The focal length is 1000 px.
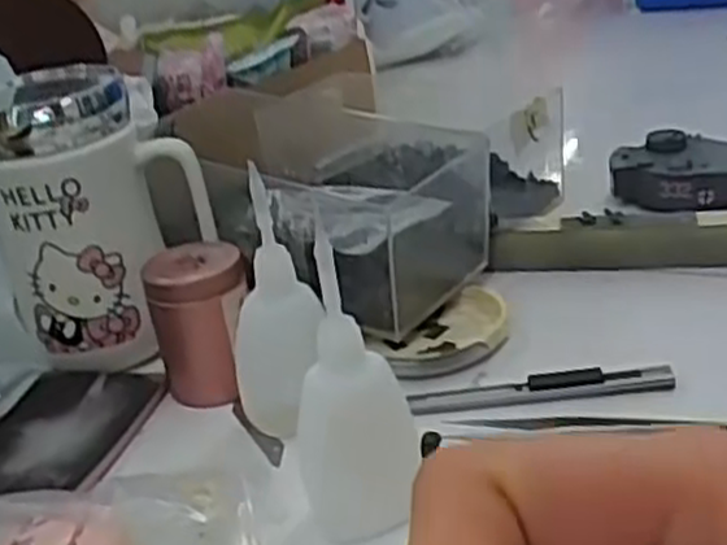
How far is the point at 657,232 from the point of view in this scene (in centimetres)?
51.0

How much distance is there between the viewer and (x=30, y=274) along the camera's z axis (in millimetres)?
474

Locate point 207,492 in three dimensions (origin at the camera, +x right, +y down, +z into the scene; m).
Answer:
(-0.058, 0.082, 0.374)

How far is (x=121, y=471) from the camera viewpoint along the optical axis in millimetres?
401

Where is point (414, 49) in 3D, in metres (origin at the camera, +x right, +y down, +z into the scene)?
(0.052, -0.227, 1.014)

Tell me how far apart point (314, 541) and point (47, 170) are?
20.7 centimetres

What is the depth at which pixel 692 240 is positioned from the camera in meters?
0.504

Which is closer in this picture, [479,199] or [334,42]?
[479,199]

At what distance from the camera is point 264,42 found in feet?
2.285

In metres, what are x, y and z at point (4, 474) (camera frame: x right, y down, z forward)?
(-0.149, 0.084, 0.419)

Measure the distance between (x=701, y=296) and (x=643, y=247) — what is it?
0.128ft

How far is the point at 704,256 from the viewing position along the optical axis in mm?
508

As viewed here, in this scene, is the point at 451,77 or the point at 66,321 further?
the point at 451,77

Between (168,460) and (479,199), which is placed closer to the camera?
(168,460)

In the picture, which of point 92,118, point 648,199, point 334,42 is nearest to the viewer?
point 92,118

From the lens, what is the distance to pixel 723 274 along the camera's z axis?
1.648 ft

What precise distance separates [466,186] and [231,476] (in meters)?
0.206

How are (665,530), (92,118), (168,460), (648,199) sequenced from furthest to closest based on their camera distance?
(648,199) → (92,118) → (168,460) → (665,530)

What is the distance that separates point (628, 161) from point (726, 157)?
56 millimetres

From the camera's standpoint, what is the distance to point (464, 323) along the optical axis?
49.4 centimetres

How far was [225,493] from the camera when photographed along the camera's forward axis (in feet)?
1.226

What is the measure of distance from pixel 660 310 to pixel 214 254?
22.1 centimetres

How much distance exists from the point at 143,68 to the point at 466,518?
1.753 ft
